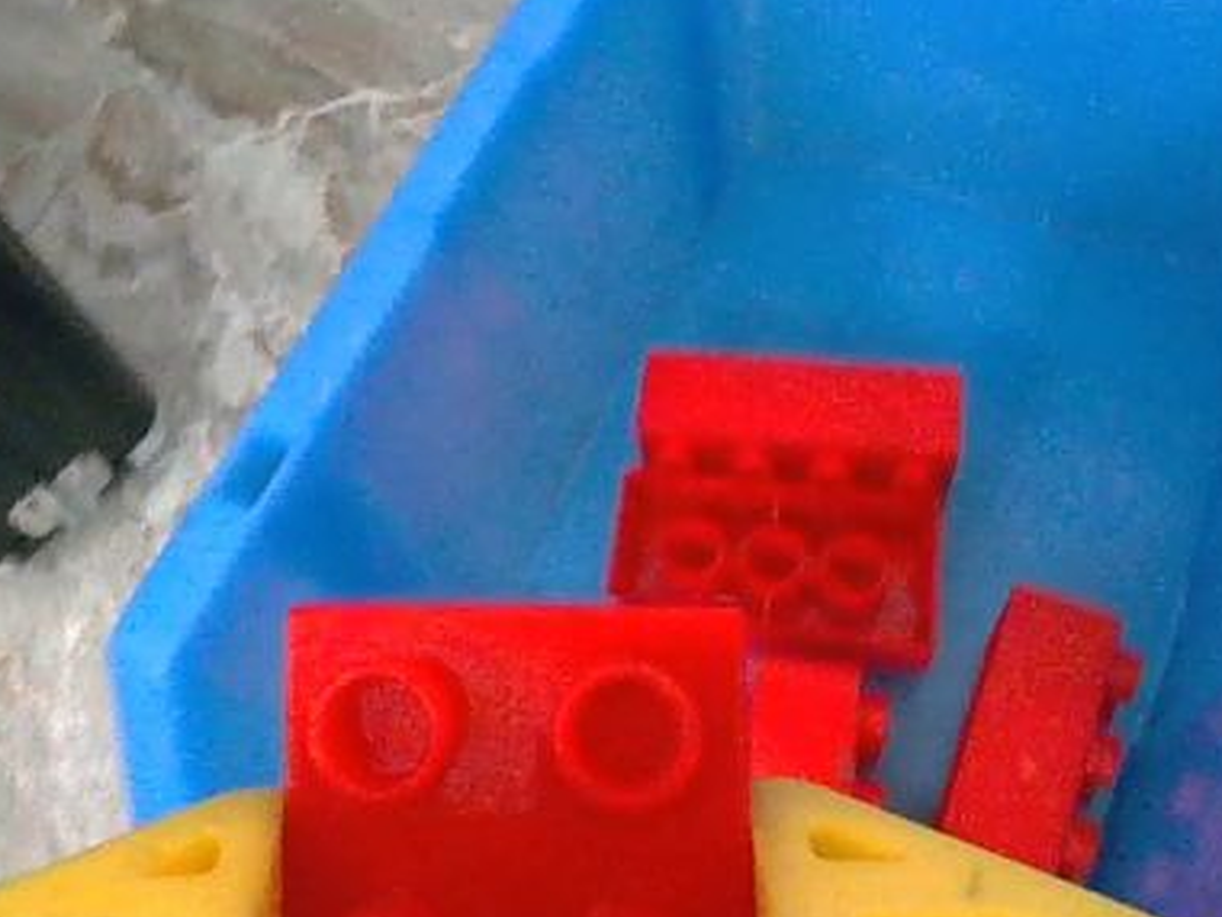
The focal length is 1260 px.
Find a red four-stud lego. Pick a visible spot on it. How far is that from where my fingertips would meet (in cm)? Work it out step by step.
Where the fingertips would meet: pixel (513, 853), depth: about 9.3 cm
Red four-stud lego: pixel (512, 731), depth: about 8.0 cm
Forward = object depth - fingertip depth = 8.0 - 9.3 = -1.3 cm
Right of the fingertips: about 0.0 cm
Down from the fingertips: about -1.3 cm
Distance = sqrt(forward^2 + right^2 + down^2) = sqrt((-1.3)^2 + 0.0^2 + (-1.3)^2) = 1.8 cm
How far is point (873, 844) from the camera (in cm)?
8.0
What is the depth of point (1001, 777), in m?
0.214
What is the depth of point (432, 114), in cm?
35.9
